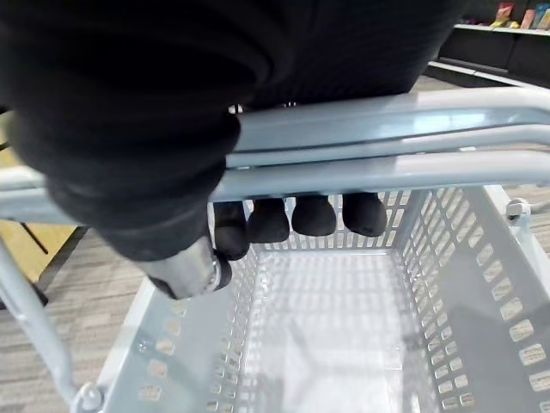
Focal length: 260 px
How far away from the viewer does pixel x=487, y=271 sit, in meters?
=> 0.184 meters
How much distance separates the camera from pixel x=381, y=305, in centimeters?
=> 32.1 centimeters
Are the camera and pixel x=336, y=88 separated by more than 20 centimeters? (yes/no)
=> no
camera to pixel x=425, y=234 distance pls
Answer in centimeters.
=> 28.5 centimeters
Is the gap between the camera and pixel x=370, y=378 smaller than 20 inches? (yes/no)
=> yes
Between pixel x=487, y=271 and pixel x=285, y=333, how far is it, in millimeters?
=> 217 millimeters
